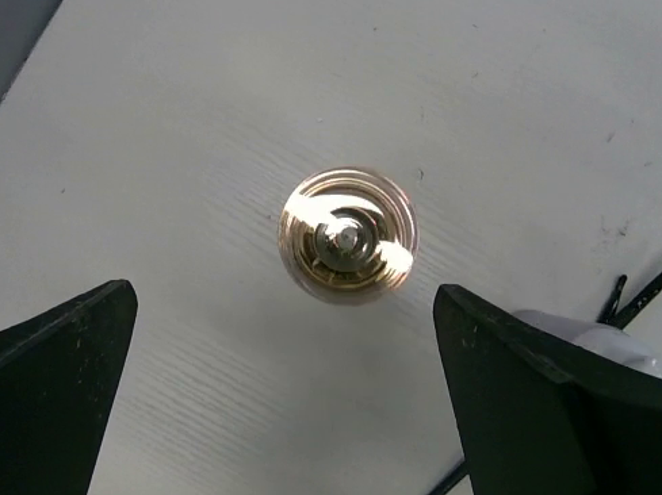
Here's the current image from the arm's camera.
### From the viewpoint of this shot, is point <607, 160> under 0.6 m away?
yes

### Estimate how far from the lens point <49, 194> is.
0.243 m, roughly.

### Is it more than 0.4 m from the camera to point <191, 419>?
no

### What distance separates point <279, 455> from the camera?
Around 0.239 m.

